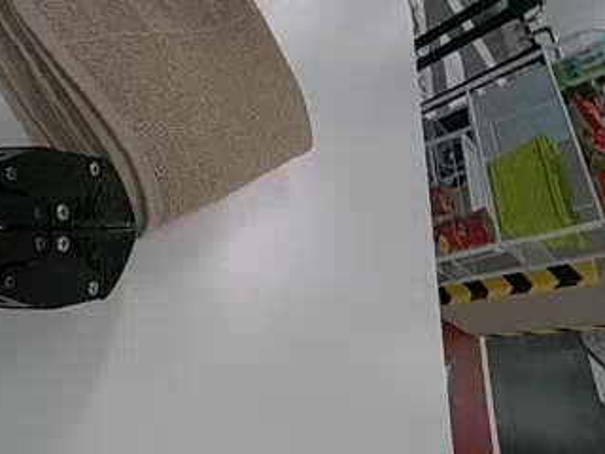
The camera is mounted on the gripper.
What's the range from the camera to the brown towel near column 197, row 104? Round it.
Roughly 25cm from the viewpoint.
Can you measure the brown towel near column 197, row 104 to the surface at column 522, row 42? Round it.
Roughly 988cm.
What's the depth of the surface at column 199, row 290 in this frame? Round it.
Around 25cm.
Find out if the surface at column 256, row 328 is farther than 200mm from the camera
Yes
